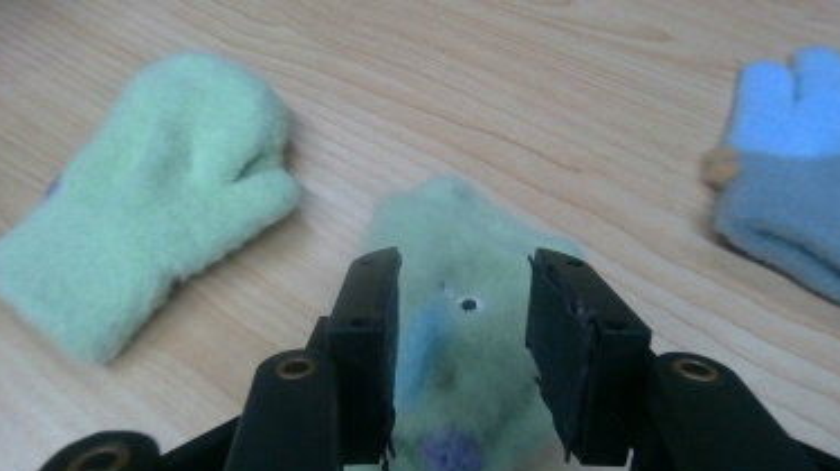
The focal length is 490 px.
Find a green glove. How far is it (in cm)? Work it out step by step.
Pixel: (178, 185)
Edges: (49, 333), (264, 83)
Size in pixels = √((264 - 49)² + (333 - 83)²) = 330 px
Real size ≈ 10.7 cm
Depth = focal length · real size / size in pixels = 490 · 10.7 / 330 = 15.9 cm
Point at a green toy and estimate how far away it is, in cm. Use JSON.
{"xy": [475, 422], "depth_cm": 13.5}
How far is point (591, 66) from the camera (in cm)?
21.6
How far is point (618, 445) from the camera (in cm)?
7.8
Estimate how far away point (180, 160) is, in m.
0.167
